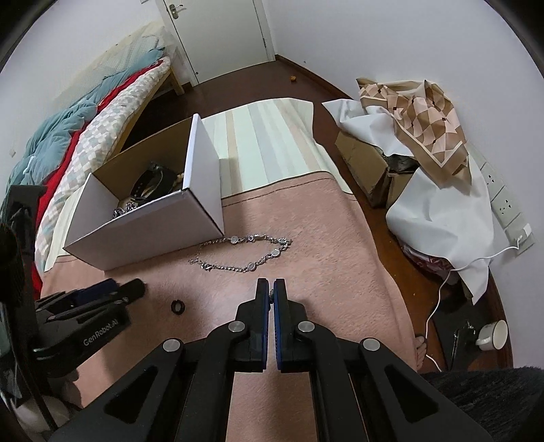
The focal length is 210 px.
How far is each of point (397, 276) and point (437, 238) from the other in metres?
0.183

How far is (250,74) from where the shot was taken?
61.72 inches

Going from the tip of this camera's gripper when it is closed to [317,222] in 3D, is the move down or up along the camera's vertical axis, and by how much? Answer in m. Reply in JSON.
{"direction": "up", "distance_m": 0.044}

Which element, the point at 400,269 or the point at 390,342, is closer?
the point at 390,342

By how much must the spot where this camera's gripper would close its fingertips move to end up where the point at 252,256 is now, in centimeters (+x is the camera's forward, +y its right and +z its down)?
(4.8, -1.6, -1.5)

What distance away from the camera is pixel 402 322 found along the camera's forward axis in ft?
0.466

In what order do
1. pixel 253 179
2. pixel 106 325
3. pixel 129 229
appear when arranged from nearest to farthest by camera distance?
pixel 106 325 → pixel 129 229 → pixel 253 179

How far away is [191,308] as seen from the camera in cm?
16.3

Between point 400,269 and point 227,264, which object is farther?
point 400,269

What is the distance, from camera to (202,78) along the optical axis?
5.567 ft

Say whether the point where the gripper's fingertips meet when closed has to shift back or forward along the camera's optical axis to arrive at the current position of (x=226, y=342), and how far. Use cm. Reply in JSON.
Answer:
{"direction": "back", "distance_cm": 6.1}

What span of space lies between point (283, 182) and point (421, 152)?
0.503m

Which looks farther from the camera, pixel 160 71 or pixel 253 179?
pixel 160 71

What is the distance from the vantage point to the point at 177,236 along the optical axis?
0.576ft

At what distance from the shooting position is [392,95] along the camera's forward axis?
0.526 metres

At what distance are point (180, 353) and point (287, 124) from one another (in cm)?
28.5

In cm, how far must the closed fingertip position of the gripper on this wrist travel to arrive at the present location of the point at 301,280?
3.8

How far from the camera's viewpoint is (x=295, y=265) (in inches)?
6.54

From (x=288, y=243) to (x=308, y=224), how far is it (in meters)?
0.025

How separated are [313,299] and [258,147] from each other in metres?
0.190

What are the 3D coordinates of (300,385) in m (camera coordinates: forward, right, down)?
(0.120, 0.022, 0.110)

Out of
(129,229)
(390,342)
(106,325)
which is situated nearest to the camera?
(106,325)

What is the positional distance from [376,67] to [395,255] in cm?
76.3

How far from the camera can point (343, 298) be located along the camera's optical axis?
0.146 meters

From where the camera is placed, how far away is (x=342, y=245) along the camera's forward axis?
0.547ft

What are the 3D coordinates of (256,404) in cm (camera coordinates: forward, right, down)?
(11.6, -1.0, 12.8)

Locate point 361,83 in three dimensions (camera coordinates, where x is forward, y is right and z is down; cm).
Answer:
(62.6, 36.4, -58.8)
